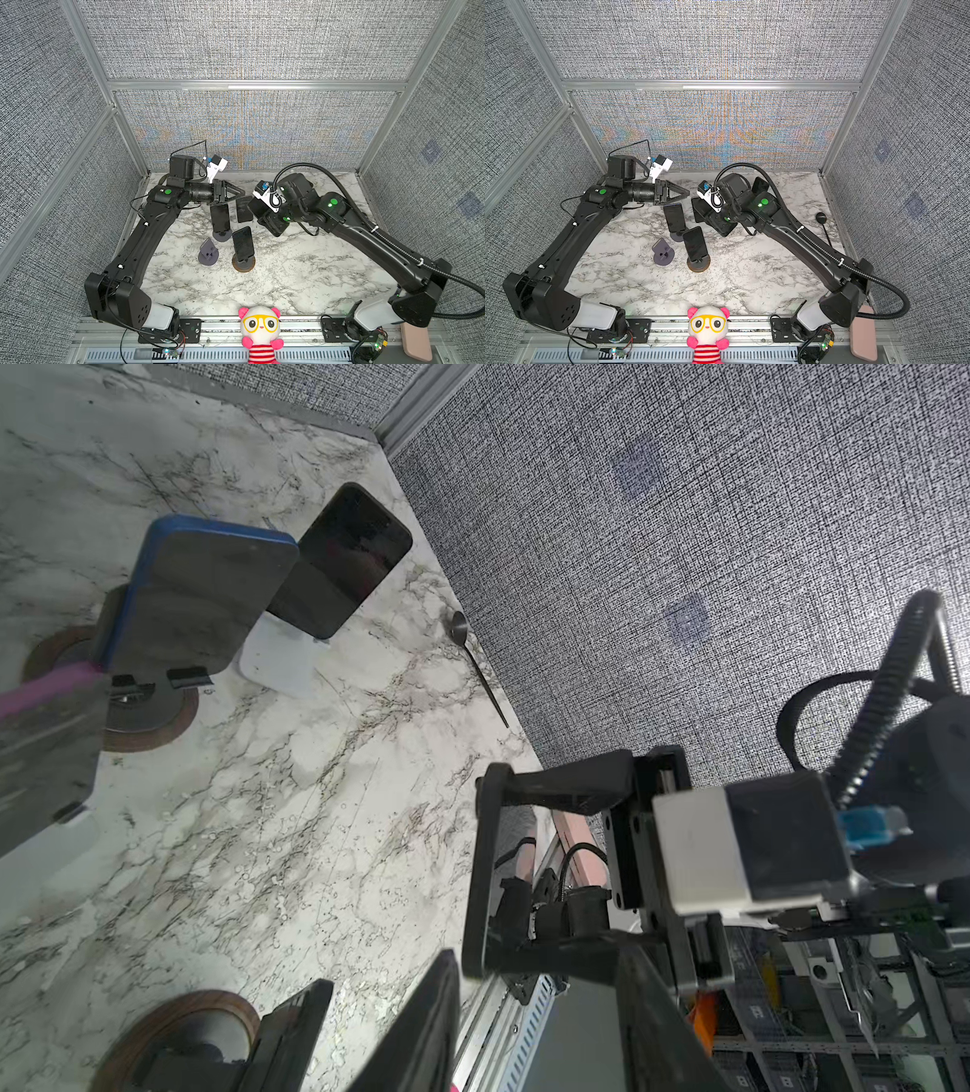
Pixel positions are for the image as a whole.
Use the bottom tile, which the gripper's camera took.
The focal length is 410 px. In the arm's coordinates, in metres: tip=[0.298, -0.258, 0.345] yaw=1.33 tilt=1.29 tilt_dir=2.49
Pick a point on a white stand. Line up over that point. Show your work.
White stand: at (281, 655)
Where the gripper would land: (92, 1025)
Error right in the image ≈ 0.007 m
Error up in the image ≈ 0.294 m
Image right, in the arm's axes = (cos(yaw), sin(yaw)) = (cos(1.33), sin(1.33)) = (0.238, 0.971)
Image up, in the arm's axes = (-sin(yaw), cos(yaw)) = (-0.971, 0.238)
Move = error right × image right + error up × image up = 0.007 × (0.238, 0.971) + 0.294 × (-0.971, 0.238) = (-0.284, 0.077) m
Target = tip + move = (0.298, -0.258) + (-0.284, 0.077) = (0.014, -0.181) m
Length of the move = √((-0.284)² + 0.077²) = 0.294 m
Lined up before the move (within 0.02 m)? 0.294 ≥ 0.02, so no
